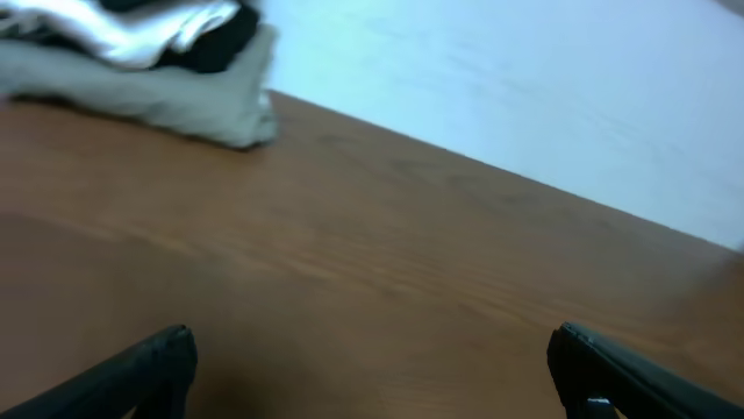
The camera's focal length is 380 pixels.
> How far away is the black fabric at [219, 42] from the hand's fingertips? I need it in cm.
41.2 centimeters
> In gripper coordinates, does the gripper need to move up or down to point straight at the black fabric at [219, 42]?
up
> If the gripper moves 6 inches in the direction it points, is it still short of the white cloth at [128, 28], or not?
yes
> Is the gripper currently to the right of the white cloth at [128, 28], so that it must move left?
yes
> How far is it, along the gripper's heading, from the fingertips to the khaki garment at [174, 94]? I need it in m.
0.320 meters
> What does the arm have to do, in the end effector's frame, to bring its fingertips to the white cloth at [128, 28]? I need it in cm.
21.8 centimeters left; 7.1 centimeters up; 29.7 centimeters forward
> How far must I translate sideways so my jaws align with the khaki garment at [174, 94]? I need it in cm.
20.2 centimeters left
